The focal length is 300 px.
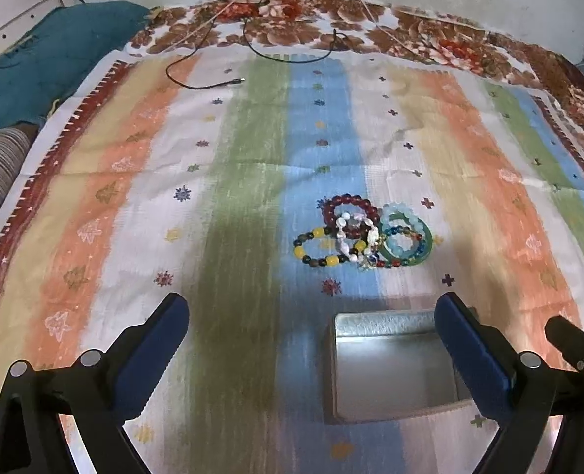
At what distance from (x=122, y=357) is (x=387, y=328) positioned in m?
0.252

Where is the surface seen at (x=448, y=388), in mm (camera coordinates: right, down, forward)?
(158, 162, 256)

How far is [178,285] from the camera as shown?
1.031ft

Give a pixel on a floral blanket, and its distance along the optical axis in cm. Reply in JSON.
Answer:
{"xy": [307, 16], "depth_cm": 72.4}

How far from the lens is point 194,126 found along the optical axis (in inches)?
18.39

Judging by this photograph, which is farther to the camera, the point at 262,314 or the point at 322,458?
the point at 262,314

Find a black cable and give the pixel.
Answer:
(232,82)

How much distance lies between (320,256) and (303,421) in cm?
18.3

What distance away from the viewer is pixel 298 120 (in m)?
0.480

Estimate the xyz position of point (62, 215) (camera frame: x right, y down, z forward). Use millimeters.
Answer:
(-347, -24, 358)

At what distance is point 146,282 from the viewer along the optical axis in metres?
0.313

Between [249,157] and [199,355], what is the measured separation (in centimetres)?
28.2

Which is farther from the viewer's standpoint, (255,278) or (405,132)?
(405,132)

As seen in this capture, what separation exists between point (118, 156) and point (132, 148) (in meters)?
0.028

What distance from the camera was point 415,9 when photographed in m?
0.714

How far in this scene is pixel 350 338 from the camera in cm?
28.8

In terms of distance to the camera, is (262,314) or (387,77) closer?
(262,314)

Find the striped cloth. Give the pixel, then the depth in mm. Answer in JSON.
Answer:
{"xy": [233, 144], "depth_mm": 446}

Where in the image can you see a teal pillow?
(41, 60)

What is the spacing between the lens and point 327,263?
1.116 feet

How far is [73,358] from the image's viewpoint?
24.9 cm
